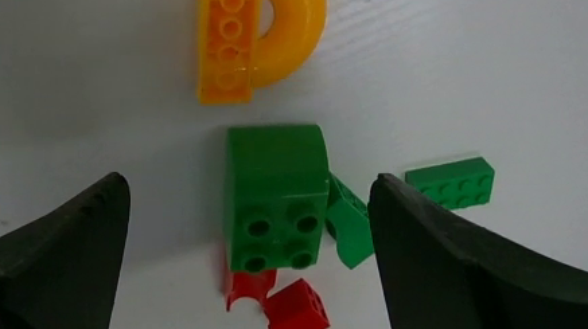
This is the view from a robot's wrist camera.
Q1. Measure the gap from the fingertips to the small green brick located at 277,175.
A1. 0.8 in

